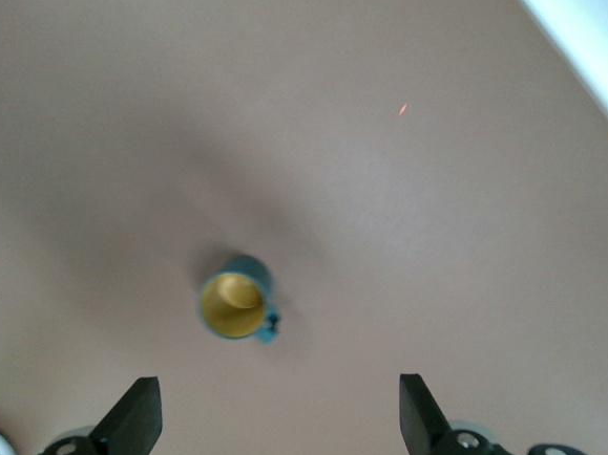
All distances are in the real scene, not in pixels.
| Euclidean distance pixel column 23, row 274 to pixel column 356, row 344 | 47.2cm. |
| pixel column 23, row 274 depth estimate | 56.1cm. |
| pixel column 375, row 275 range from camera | 54.4cm. |
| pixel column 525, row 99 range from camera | 50.6cm. |
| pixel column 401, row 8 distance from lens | 49.8cm. |
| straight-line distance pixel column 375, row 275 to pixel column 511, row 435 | 31.0cm. |
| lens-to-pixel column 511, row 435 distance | 56.8cm. |
